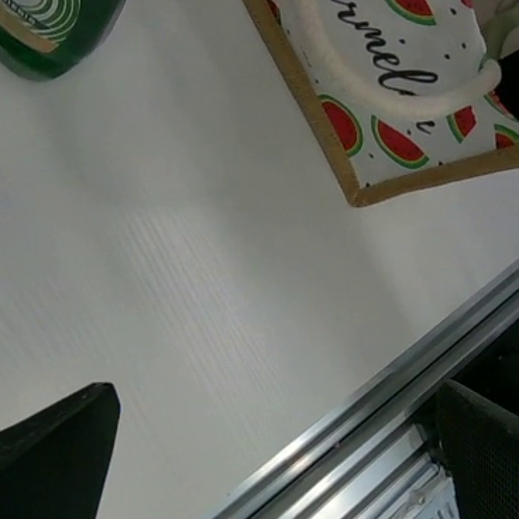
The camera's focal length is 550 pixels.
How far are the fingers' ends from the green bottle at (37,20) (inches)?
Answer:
8.4
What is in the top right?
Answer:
A watermelon-print bag with brown trim
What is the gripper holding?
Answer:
The gripper doesn't appear to be holding anything.
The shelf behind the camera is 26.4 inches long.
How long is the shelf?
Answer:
26.4 inches
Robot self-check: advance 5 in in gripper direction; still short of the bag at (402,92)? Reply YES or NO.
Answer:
YES
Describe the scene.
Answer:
A pale tabletop is seen from above, with part of a green object at the top left and a watermelon-patterned item with brown trim at the top right. A silvery metal edge runs diagonally across the lower right. Dark gripper fingers show at the bottom corners.
